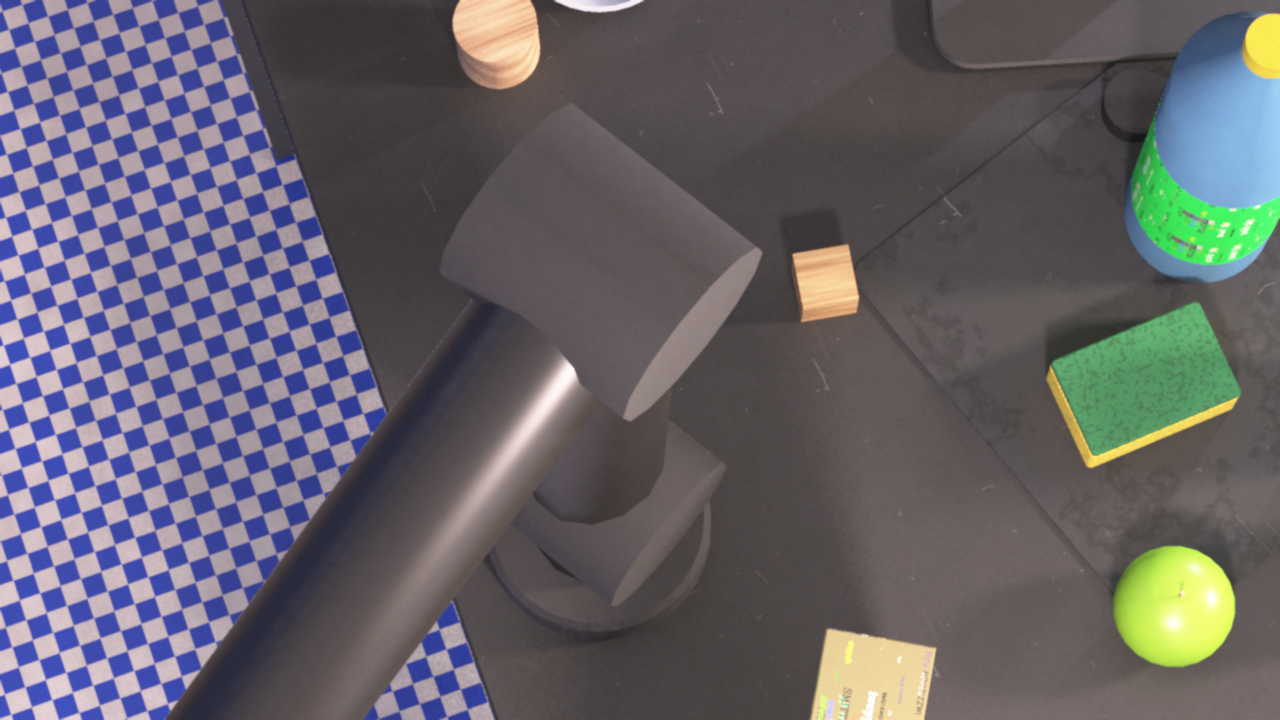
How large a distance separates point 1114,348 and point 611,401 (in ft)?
1.929

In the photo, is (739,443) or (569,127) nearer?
(569,127)

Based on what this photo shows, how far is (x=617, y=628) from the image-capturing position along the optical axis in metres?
2.225

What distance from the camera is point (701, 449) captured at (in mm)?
2104

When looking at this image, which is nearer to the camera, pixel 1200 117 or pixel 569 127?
pixel 569 127

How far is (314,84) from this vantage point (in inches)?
92.14

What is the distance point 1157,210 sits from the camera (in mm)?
2218

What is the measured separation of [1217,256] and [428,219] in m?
0.465

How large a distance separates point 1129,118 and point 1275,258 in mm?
119

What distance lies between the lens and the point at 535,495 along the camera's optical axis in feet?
6.821

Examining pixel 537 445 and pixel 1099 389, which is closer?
pixel 537 445

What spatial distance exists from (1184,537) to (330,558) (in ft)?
2.180

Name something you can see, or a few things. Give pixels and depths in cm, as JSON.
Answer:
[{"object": "sponge", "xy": [1143, 384], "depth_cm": 224.9}, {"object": "cylinder", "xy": [496, 41], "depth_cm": 229.3}]

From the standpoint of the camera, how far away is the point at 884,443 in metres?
2.282

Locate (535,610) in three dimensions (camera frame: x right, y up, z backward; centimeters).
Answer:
(-6.0, -14.3, -222.8)

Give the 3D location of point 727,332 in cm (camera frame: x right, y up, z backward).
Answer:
(5.2, 1.6, -230.0)

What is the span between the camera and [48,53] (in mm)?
3141

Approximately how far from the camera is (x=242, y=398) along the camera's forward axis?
3.069 meters
